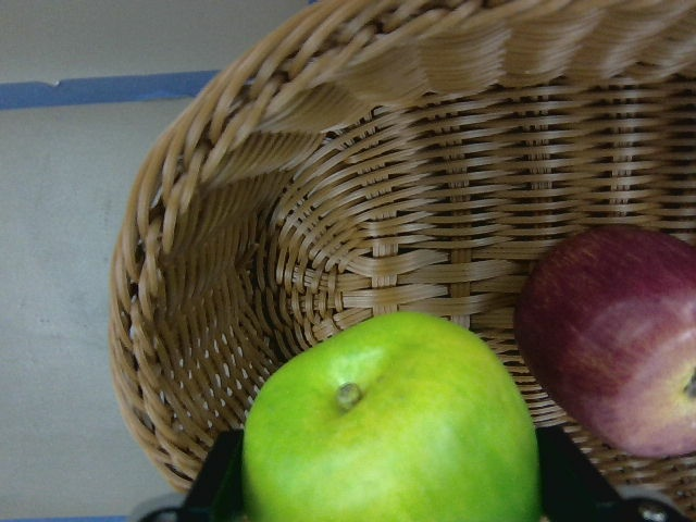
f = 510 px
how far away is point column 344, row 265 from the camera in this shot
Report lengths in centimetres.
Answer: The camera is 21.8 centimetres from point column 344, row 265.
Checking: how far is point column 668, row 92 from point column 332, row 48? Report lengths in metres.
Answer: My estimate is 0.144 metres.
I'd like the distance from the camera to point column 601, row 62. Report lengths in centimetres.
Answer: It's 17.8 centimetres away.
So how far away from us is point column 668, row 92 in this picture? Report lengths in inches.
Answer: It's about 7.7 inches away.
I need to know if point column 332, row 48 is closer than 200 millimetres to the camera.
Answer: yep
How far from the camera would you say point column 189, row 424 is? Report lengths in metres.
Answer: Roughly 0.188 metres from the viewpoint.
